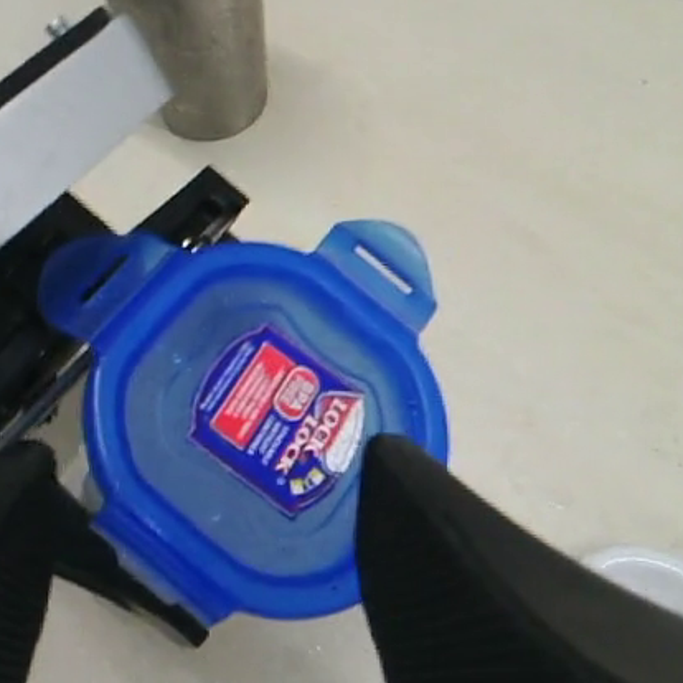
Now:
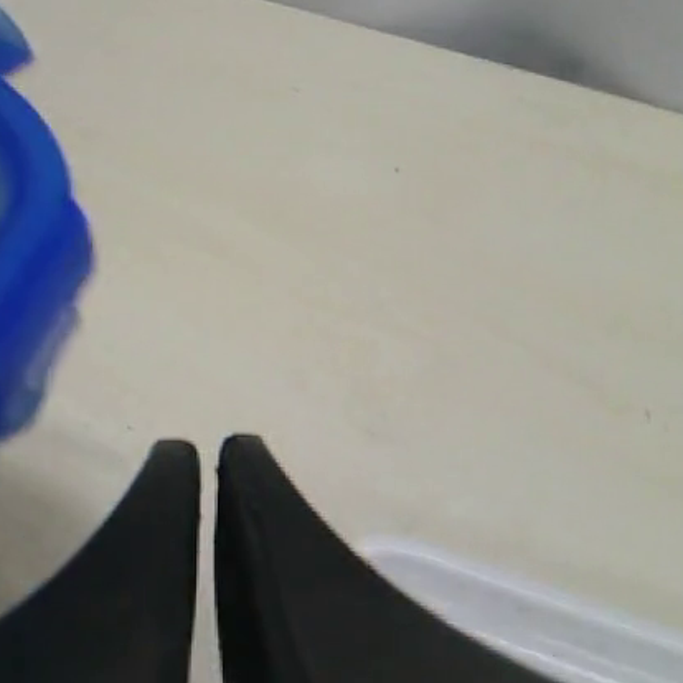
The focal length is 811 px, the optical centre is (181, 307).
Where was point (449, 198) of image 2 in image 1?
out of view
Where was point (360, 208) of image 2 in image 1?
out of view
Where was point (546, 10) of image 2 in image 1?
out of view
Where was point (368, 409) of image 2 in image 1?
[663, 435]
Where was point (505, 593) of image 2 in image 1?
out of view
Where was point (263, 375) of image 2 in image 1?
[559, 379]
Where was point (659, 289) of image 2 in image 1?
out of view
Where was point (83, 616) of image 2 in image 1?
on the gripper
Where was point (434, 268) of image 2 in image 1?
out of view
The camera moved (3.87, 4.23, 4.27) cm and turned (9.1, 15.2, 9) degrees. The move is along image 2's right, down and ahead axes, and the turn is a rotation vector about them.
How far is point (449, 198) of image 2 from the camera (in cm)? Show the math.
Same point in image 1: out of view, so can't triangulate
Depth ≈ 37.4 cm
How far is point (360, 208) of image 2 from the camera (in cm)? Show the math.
Same point in image 1: out of view, so can't triangulate
Depth ≈ 37.4 cm
